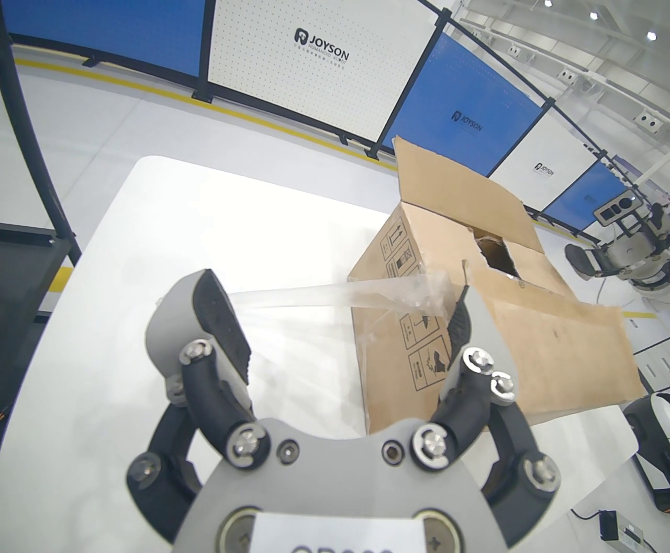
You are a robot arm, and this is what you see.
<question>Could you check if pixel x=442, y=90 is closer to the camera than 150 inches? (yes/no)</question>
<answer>yes</answer>
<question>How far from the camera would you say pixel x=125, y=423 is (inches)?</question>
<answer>The image puts pixel x=125, y=423 at a depth of 8.0 inches.</answer>
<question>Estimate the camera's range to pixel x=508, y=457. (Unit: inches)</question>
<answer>Relative to the camera, pixel x=508, y=457 sits at a depth of 2.7 inches.</answer>
